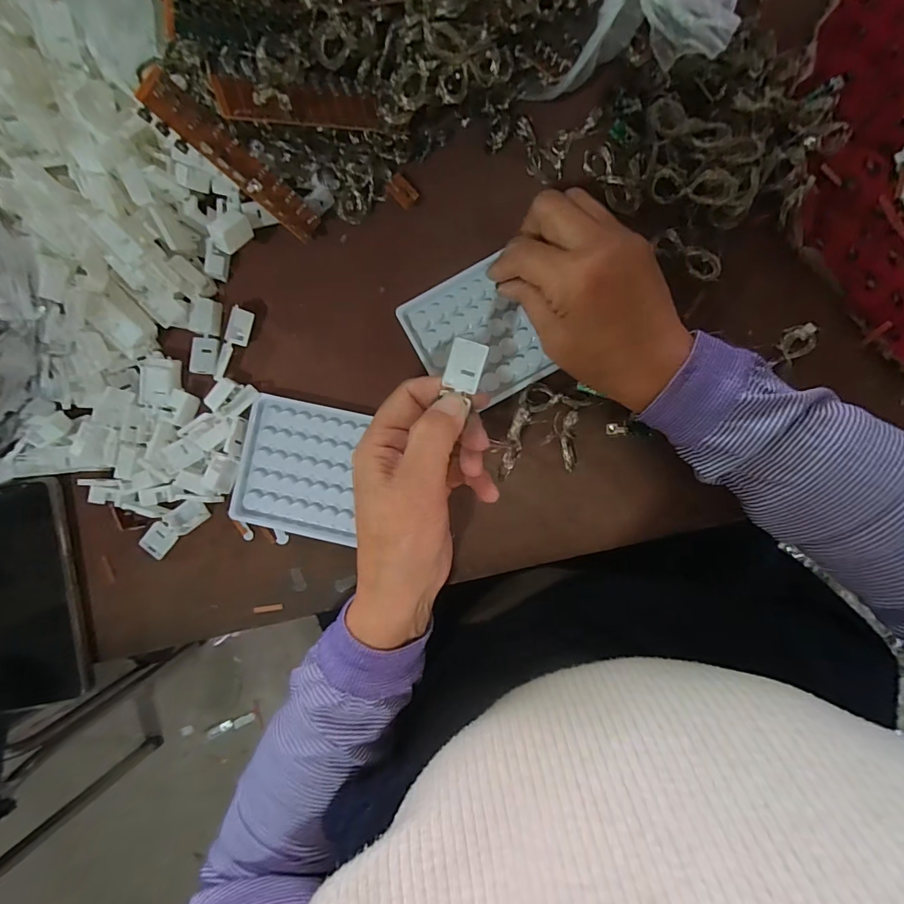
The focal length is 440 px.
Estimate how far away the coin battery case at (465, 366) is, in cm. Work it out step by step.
Opposite edges: (472, 340), (457, 393)
Physical size ≈ 3.0 cm
Size in the image = √((472 − 457)² + (393 − 340)²) = 55 px
Distance = focal length × physical size / size in the image = 440 × 3.0 / 55 = 24.0 cm
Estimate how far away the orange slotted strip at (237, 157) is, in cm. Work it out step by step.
Opposite edges: (141, 78), (315, 231)
Physical size ≈ 15.1 cm
Size in the image = √((315 − 141)² + (231 − 78)²) = 232 px
Distance = focal length × physical size / size in the image = 440 × 15.1 / 232 = 28.6 cm
